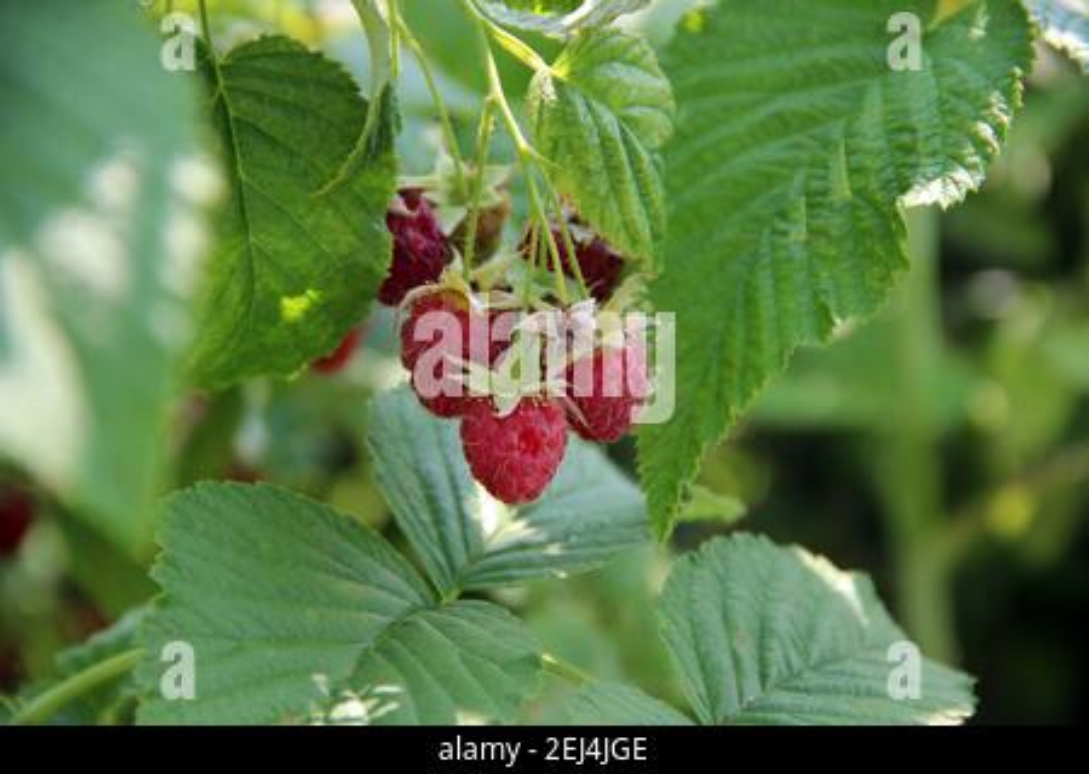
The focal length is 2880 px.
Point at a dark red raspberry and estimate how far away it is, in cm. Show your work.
Pixel: (448, 349)
Edges: (429, 409), (465, 298)
Size in pixels = sqrt((465 - 429)^2 + (409 - 298)^2) = 117 px
Physical size: about 2.0 cm
Depth = focal length * physical size / size in pixels = 2880 * 2.0 / 117 = 49.2 cm
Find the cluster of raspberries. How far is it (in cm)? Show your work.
Pixel: (487, 342)
Edges: (388, 214), (594, 441)
Size in pixels = sqrt((594 - 388)^2 + (441 - 214)^2) = 307 px
Physical size: about 5.3 cm
Depth = focal length * physical size / size in pixels = 2880 * 5.3 / 307 = 49.7 cm
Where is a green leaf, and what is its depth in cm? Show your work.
Pixel: (313, 620)
Edges: (153, 576), (536, 678)
Size in pixels = sqrt((536 - 153)^2 + (678 - 576)^2) = 396 px
Physical size: about 6.7 cm
Depth = focal length * physical size / size in pixels = 2880 * 6.7 / 396 = 48.7 cm
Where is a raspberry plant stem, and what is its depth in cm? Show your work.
Pixel: (436, 100)
Edges: (400, 18), (468, 187)
Size in pixels = sqrt((468 - 400)^2 + (187 - 18)^2) = 182 px
Physical size: about 3.0 cm
Depth = focal length * physical size / size in pixels = 2880 * 3.0 / 182 = 47.5 cm
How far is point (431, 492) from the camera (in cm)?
57.0
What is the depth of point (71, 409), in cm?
35.2
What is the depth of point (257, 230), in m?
0.503
